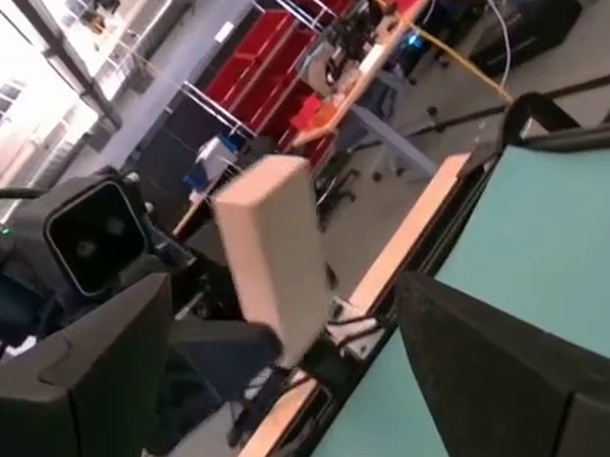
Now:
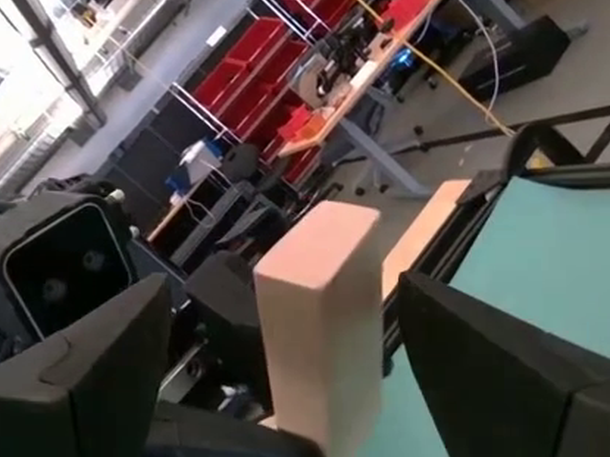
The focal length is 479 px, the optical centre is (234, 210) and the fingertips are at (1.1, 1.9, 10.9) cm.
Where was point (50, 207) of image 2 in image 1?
[78, 186]
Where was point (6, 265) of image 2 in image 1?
[49, 229]
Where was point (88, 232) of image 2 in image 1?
[110, 204]
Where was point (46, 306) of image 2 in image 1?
[80, 261]
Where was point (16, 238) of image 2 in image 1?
[55, 207]
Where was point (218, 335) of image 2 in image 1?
[217, 283]
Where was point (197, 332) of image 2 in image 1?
[200, 281]
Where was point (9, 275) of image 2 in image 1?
[52, 237]
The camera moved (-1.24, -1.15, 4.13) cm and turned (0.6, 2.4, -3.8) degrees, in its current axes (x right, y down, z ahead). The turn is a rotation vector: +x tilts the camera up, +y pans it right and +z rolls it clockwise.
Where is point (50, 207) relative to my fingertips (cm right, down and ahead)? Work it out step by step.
Match in image 1: (78, 186)
Lens distortion: small
Corrected for the turn = (78, 186) rotated by (-0.6, -2.4, 3.8) degrees = (57, 180)
Disparity in y = 180 − 207 = -27 px
Pixels from centre = 180 − 210 = -30 px
Depth = (focal length × move down − pixels from centre × move ahead) ÷ disparity = (479 × (-1.15) − (-30) × 4.13) ÷ (-27) = (-550.85 − (-123.9)) ÷ (-27) = -426.95 ÷ (-27) = 15.8 cm
Right of the camera = (x − centre x) × depth ÷ focal length = (50 − 234) × 15.8 ÷ 479 = -6.1 cm
Down from the camera = (y − centre y) × depth ÷ focal length = (207 − 210) × 15.8 ÷ 479 = -0.1 cm
From the fingertips = (right, down, depth) − fingertips = (-6.1, -0.1, 15.8) − (1.1, 1.9, 10.9) = (-7.2, -2.0, 4.9) cm
Between the fingers? no
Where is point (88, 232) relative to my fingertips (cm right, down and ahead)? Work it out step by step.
Match in image 1: (110, 204)
Lens distortion: small
Corrected for the turn = (110, 204) rotated by (-0.6, -2.4, 3.8) degrees = (89, 200)
Disparity in y = 200 − 232 = -32 px
Pixels from centre = 200 − 210 = -10 px
Depth = (focal length × move down − pixels from centre × move ahead) ÷ disparity = (479 × (-1.15) − (-10) × 4.13) ÷ (-32) = (-550.85 − (-41.3)) ÷ (-32) = -509.55 ÷ (-32) = 15.9 cm
Right of the camera = (x − centre x) × depth ÷ focal length = (88 − 234) × 15.9 ÷ 479 = -4.8 cm
Down from the camera = (y − centre y) × depth ÷ focal length = (232 − 210) × 15.9 ÷ 479 = 0.7 cm
From the fingertips = (right, down, depth) − fingertips = (-4.8, 0.7, 15.9) − (1.1, 1.9, 10.9) = (-5.9, -1.2, 5.0) cm
Between the fingers? no
